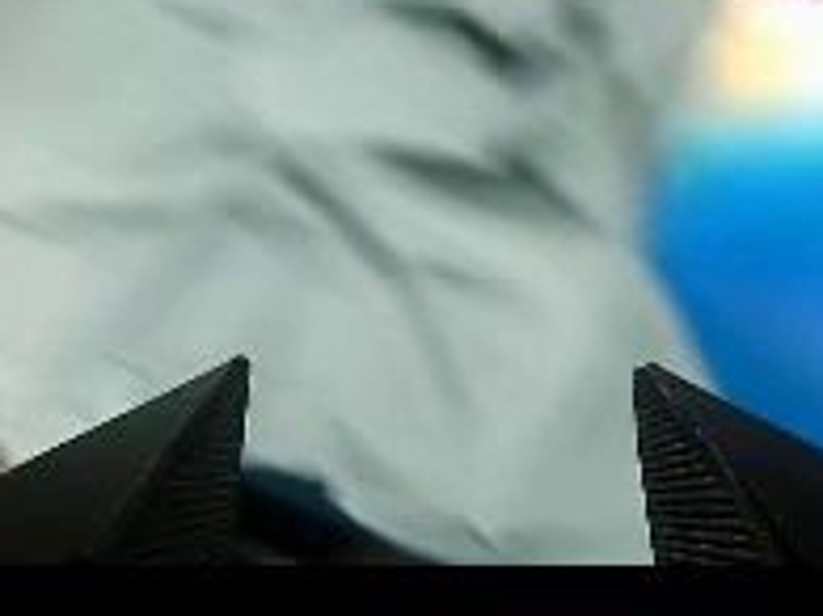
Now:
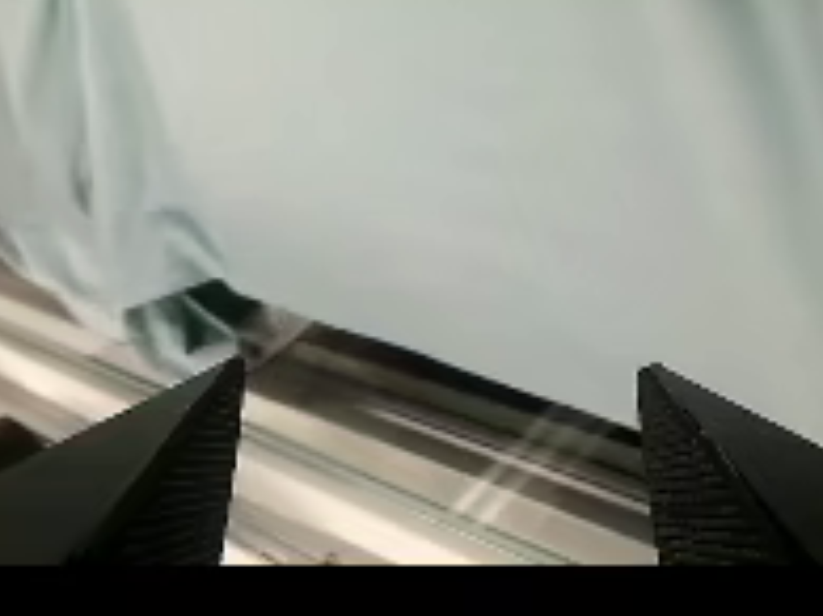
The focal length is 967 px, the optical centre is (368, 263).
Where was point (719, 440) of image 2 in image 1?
on the gripper
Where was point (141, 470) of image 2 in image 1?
on the gripper
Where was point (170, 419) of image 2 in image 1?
on the gripper
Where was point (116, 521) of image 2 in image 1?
on the gripper
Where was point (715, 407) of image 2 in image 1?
on the gripper
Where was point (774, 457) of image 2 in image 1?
on the gripper
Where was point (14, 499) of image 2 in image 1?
on the gripper
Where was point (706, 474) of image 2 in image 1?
on the gripper
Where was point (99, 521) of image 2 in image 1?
on the gripper
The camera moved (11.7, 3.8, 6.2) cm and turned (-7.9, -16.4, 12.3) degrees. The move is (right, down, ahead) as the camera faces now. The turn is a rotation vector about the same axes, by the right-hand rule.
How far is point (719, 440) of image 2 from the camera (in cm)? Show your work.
Match in image 1: it moves with the camera, so can't triangulate
Estimated depth ~ 14.0 cm
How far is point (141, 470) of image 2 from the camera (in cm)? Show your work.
Match in image 1: it moves with the camera, so can't triangulate
Estimated depth ~ 13.5 cm
